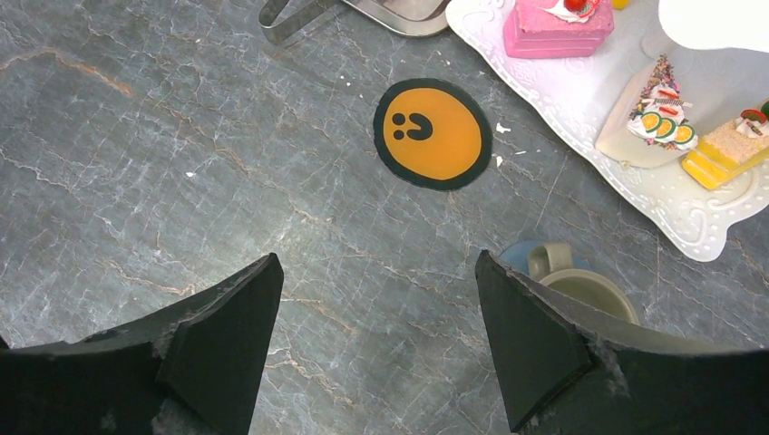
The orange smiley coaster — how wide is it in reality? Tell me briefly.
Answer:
The orange smiley coaster is roughly 85 mm across.
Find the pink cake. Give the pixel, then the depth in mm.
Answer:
[553, 27], 263 mm
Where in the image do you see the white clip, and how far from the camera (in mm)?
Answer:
I don't see any white clip in this image.
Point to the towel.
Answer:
I can't see the towel here.
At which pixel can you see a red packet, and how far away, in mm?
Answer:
The camera can't see the red packet from here.
